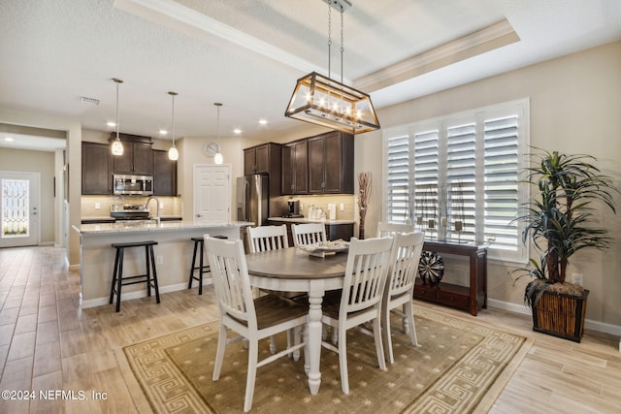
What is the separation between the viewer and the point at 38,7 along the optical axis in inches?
92.4

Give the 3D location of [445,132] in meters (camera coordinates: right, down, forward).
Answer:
(1.77, -0.98, 3.92)

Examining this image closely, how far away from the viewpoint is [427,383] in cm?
203

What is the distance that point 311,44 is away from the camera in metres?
3.11

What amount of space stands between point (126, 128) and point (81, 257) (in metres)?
3.56

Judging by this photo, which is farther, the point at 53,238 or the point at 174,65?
the point at 53,238

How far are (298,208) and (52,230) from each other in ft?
23.8

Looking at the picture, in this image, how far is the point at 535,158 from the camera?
3211 mm

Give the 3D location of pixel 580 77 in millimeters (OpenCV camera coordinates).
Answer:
(2679, -1289, 2969)

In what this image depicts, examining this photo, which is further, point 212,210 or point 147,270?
point 212,210

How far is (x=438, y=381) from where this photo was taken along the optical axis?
2.06 m

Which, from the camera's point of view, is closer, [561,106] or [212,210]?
[561,106]

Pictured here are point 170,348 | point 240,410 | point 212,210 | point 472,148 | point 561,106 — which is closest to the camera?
point 240,410

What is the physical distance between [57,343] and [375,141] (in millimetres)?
4452

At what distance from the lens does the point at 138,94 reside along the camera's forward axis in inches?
164

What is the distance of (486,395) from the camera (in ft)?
6.28

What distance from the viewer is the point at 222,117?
211 inches

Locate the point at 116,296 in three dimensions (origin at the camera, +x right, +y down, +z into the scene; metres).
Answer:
(-2.21, 1.02, 3.42)

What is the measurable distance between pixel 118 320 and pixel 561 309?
4294 mm

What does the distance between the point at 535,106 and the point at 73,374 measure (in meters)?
4.82

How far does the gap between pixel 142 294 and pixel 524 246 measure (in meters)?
4.63

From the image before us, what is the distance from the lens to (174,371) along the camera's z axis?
7.11ft

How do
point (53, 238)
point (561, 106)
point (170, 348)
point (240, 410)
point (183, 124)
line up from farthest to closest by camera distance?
1. point (53, 238)
2. point (183, 124)
3. point (561, 106)
4. point (170, 348)
5. point (240, 410)
